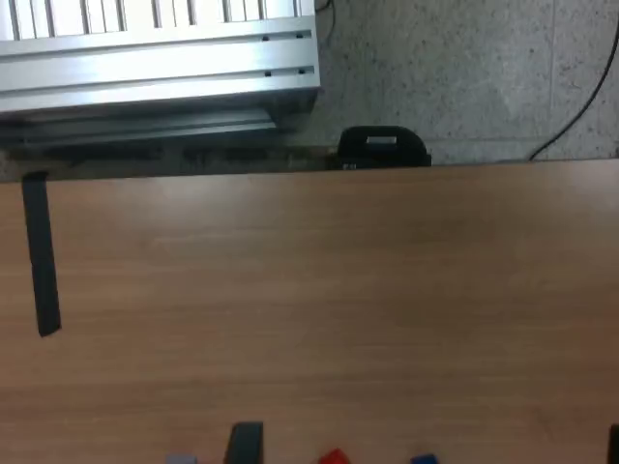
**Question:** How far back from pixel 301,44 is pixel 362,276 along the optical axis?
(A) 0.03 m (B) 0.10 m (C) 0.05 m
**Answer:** B

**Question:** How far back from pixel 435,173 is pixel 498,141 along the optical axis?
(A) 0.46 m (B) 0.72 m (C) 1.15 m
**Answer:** B

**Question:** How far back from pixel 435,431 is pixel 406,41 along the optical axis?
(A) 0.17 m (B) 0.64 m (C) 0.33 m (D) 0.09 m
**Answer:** B

